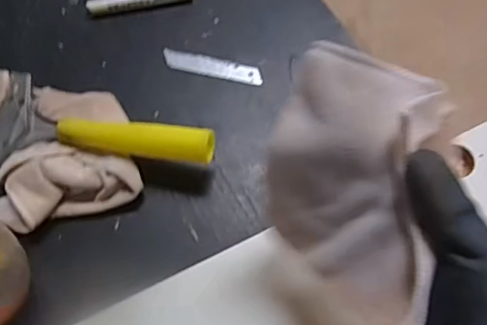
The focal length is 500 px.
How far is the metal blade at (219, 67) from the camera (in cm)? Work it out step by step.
Edges: (163, 57), (262, 78)
Physical size ≈ 10.3 cm
Size in pixels = √((262 - 163)² + (78 - 57)²) = 101 px
Distance from the camera = focal length · physical size / size in pixels = 500 · 10.3 / 101 = 51.0 cm
